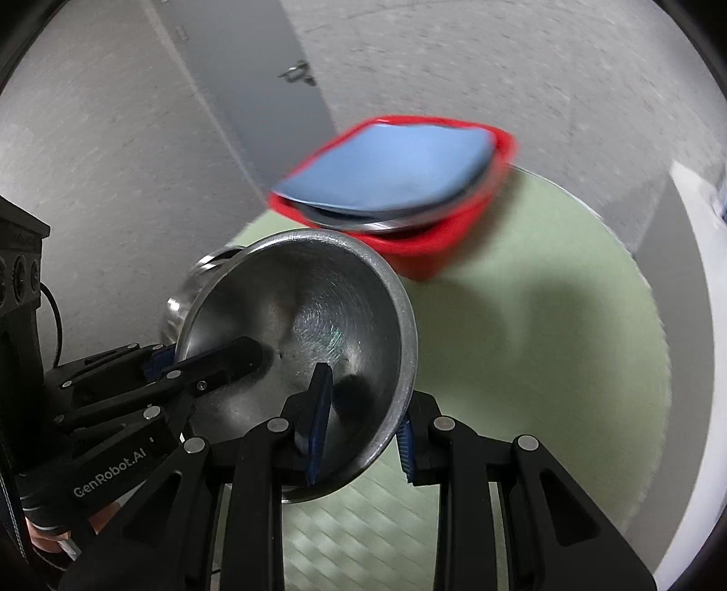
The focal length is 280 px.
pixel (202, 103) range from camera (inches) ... 51
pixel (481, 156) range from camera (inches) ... 8
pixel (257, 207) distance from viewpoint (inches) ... 78
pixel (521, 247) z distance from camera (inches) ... 9
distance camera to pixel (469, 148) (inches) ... 9
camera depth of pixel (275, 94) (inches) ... 43
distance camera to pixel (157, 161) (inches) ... 49
